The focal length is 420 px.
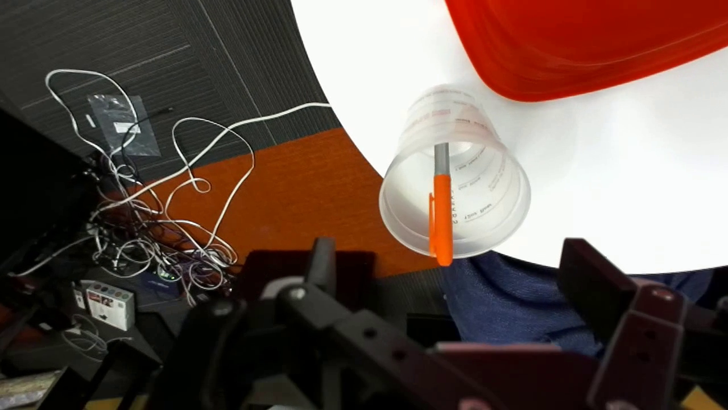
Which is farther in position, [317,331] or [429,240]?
[429,240]

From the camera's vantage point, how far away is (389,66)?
0.342 metres

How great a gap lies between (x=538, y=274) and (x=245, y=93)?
0.845m

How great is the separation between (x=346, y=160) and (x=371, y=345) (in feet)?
3.526

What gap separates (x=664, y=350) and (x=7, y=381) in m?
2.788

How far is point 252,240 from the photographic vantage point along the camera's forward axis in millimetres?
1368

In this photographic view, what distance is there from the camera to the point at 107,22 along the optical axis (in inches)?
39.75

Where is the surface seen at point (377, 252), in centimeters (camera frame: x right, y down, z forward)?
(3.5, 15.1, 134.9)

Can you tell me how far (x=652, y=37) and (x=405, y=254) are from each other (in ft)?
3.631

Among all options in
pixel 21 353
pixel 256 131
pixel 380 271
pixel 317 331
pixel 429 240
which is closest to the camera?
pixel 317 331

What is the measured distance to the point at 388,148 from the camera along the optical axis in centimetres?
38.6

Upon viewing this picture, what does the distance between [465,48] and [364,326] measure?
0.908 feet

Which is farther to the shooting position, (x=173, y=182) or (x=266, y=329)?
(x=173, y=182)

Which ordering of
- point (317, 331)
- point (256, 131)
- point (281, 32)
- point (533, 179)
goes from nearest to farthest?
point (317, 331), point (533, 179), point (281, 32), point (256, 131)

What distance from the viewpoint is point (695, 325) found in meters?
0.111

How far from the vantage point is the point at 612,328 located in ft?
0.412

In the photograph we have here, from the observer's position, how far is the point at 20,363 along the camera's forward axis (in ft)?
6.661

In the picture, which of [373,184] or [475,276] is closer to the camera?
[475,276]

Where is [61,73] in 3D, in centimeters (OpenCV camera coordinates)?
(-80.6, -34.9, 110.0)

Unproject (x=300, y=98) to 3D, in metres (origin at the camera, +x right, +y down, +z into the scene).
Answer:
(-0.169, -0.273, 1.059)

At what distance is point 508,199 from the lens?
0.933 feet

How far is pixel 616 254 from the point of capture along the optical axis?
1.392 ft

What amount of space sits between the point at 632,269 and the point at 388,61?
332mm
